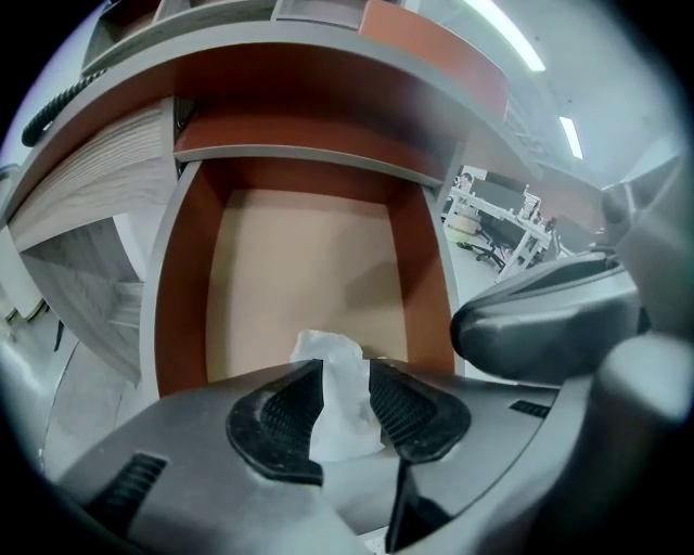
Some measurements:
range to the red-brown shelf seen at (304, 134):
3.2 in
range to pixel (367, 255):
6.1 in
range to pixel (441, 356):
4.0 in
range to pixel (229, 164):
4.2 in
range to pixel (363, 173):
5.4 in
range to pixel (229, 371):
3.9 in
